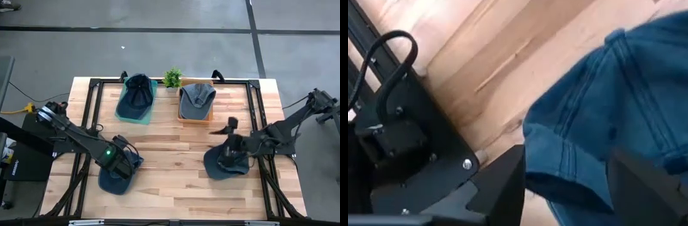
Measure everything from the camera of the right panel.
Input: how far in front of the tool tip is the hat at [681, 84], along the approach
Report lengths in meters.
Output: 0.095m
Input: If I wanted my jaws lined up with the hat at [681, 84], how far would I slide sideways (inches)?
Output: right by 3.4in
